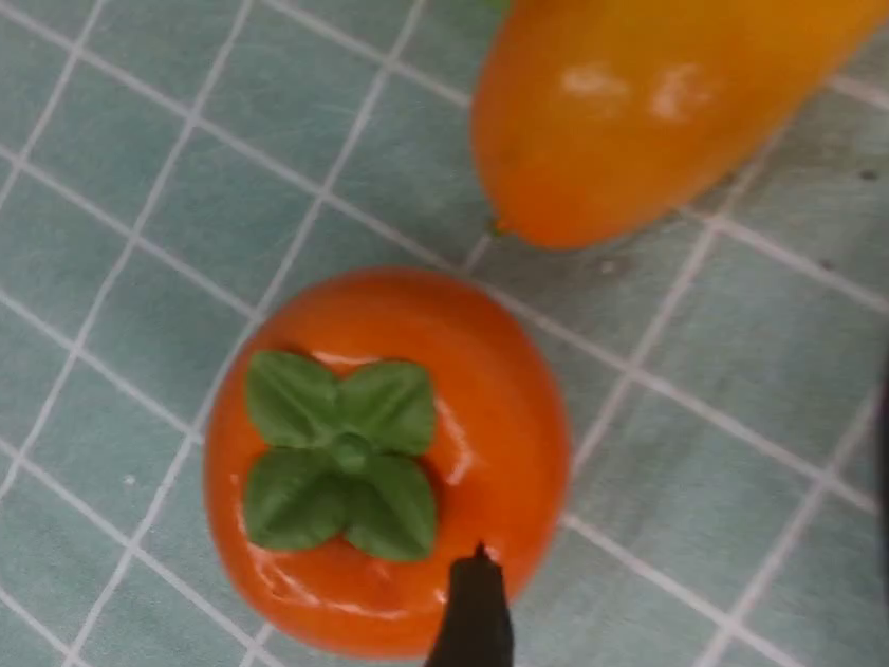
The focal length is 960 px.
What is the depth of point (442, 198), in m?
0.262
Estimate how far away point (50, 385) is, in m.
0.308
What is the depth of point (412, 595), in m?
0.197
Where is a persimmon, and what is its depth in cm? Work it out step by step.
Location: (393, 378)
Opposite edges: (387, 269), (387, 656)
Apparent span = 656 − 269 = 387 px
Actual span ≈ 8.4 cm
Depth = focal length × actual span / apparent span = 960 × 8.4 / 387 = 20.8 cm
